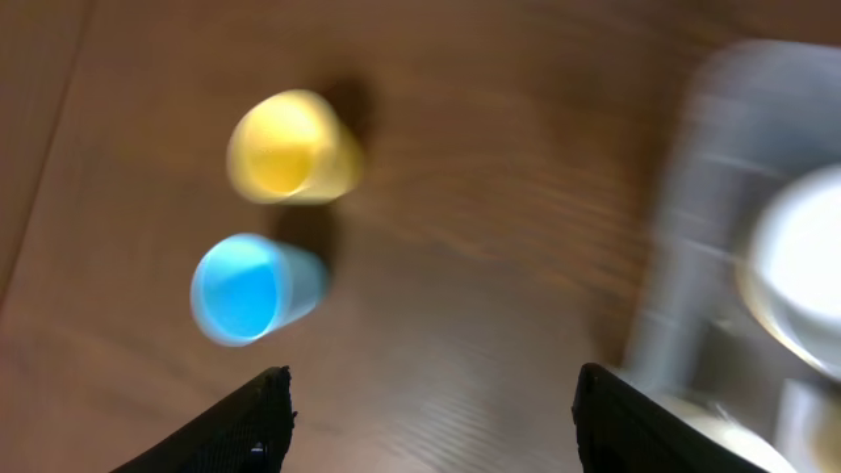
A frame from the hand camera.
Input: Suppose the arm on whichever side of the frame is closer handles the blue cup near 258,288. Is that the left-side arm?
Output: Yes
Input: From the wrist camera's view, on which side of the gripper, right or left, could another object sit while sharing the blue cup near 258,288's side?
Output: Left
